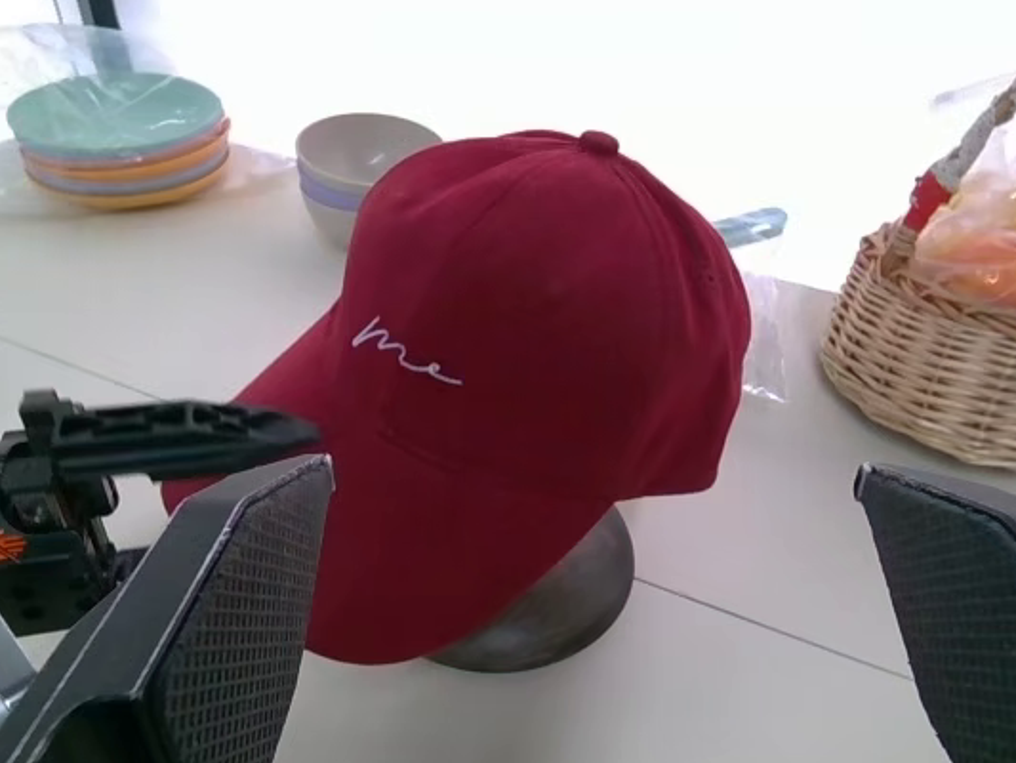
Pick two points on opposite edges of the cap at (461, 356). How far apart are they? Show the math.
Real size ≈ 14.4 cm
Edges: (365, 201), (577, 543)
Apparent size = √((577 - 365)² + (543 - 201)²) = 402 px
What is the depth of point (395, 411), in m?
0.253
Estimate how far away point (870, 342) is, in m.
0.482
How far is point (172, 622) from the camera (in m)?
0.061
